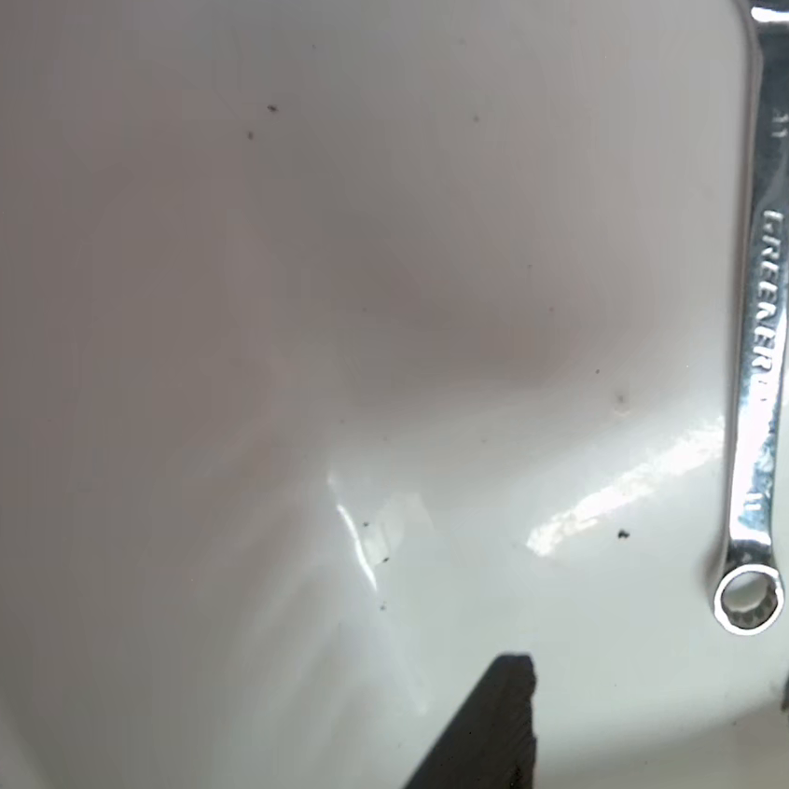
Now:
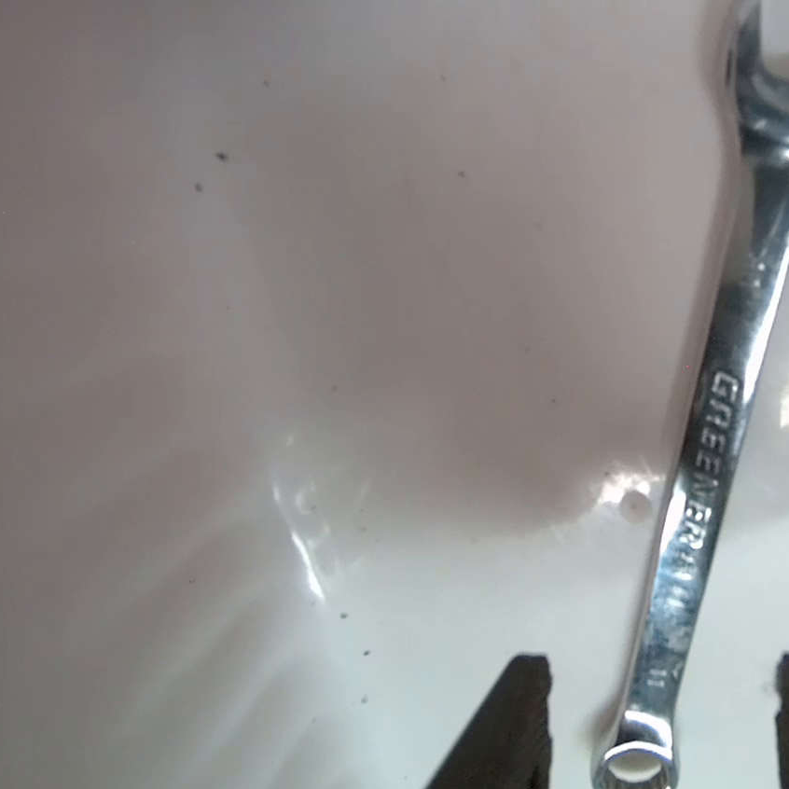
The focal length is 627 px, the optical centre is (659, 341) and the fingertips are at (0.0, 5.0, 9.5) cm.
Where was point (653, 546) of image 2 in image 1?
[729, 381]
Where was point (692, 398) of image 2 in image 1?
[734, 245]
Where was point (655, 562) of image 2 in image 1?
[736, 393]
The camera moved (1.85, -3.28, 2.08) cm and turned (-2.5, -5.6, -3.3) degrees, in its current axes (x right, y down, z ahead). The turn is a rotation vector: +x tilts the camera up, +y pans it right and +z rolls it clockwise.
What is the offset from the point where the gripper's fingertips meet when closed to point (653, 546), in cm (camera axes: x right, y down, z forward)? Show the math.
Match in image 1: (729, 381)
Lens distortion: small
Corrected for the turn = (729, 381) rotated by (2.5, 5.6, 3.3) degrees = (790, 360)
Parallax in y = 360 - 546 = -186 px
Pixels from centre = 360 - 341 = 19 px
Depth = (focal length × move down - pixels from centre × move ahead) / parallax = (627 × (-3.28) - 19 × 2.08) / (-186) = (-2056.56 - 39.52) / (-186) = -2096.08 / (-186) = 11.3 cm
Right of the camera ≈ -0.1 cm
Down from the camera ≈ 3.5 cm
From the fingertips = (right, down, depth) - fingertips = (-0.1, 3.5, 11.3) - (0.0, 5.0, 9.5) = (-0.1, -1.5, 1.8) cm
Between the fingers? no
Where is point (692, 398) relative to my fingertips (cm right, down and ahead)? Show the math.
Match in image 1: (734, 245)
Lens distortion: small
Corrected for the turn = (734, 245) rotated by (2.5, 5.6, 3.3) degrees = (804, 221)
Parallax in y = 221 - 398 = -177 px
Pixels from centre = 221 - 341 = -120 px
Depth = (focal length × move down - pixels from centre × move ahead) / parallax = (627 × (-3.28) - (-120) × 2.08) / (-177) = (-2056.56 - (-249.6)) / (-177) = -1806.96 / (-177) = 10.2 cm
Right of the camera = (x - centre x) × depth / focal length = (692 - 659) × 10.2 / 627 = 0.5 cm
Down from the camera = (y - centre y) × depth / focal length = (398 - 341) × 10.2 / 627 = 0.9 cm
From the fingertips = (right, down, depth) - fingertips = (0.5, 0.9, 10.2) - (0.0, 5.0, 9.5) = (0.5, -4.1, 0.7) cm
Between the fingers? no
